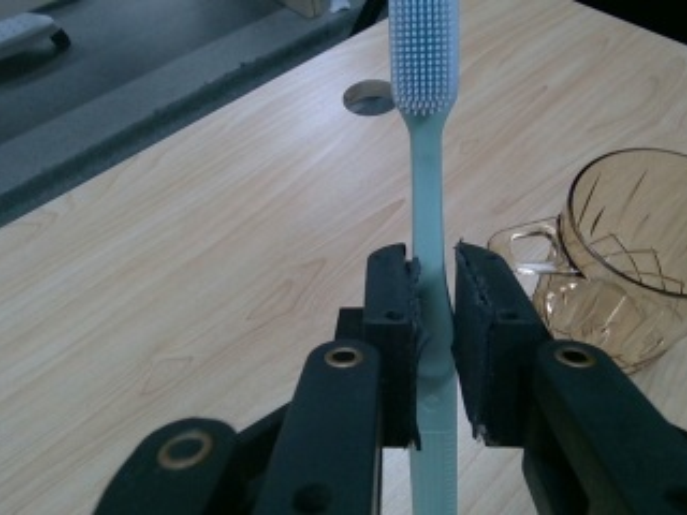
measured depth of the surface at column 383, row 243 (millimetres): 310
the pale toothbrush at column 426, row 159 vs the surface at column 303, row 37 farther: surface at column 303, row 37
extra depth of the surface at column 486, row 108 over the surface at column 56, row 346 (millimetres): 79
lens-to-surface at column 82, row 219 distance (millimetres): 354
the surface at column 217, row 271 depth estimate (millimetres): 313
